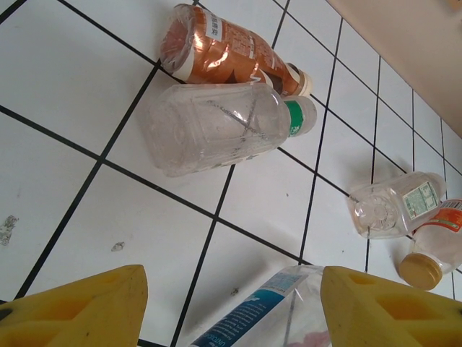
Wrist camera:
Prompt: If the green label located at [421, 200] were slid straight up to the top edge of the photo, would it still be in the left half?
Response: No.

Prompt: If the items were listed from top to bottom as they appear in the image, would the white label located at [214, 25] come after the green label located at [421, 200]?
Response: No.

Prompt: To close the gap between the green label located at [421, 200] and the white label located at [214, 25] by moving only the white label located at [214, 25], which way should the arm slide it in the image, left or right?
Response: Right.

